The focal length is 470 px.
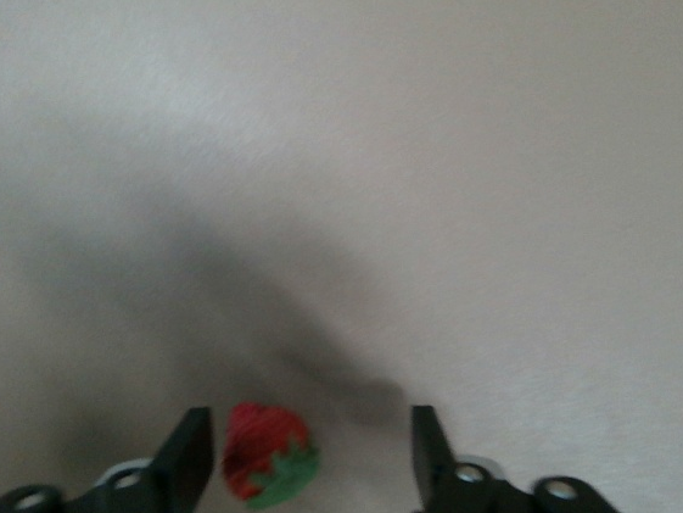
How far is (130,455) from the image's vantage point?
0.177 metres

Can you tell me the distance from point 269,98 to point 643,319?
168 millimetres

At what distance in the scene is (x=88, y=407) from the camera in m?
0.181

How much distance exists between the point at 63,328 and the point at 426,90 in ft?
0.574

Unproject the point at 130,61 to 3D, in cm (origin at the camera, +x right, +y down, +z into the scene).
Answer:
(-9.3, -8.6, 20.7)

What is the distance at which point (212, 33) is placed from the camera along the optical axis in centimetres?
20.6

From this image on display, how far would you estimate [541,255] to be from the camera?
0.576 feet

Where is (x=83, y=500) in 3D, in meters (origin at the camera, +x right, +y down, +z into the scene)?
(-0.062, 0.058, 0.112)

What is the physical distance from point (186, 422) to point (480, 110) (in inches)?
6.16

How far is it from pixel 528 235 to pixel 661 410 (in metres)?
0.075

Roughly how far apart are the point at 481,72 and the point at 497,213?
2.35 inches

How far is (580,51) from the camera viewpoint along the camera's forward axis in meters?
0.188

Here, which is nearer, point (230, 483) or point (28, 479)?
point (230, 483)

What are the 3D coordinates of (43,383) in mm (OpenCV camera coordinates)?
(-117, 50, 184)

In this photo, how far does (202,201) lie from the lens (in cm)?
19.2

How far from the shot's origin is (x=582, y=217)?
6.95 inches

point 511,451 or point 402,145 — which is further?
point 402,145

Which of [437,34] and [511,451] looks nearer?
[511,451]

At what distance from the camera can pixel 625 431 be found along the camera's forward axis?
0.532 ft

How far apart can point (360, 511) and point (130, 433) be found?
9.0cm

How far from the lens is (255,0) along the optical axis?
0.678 feet
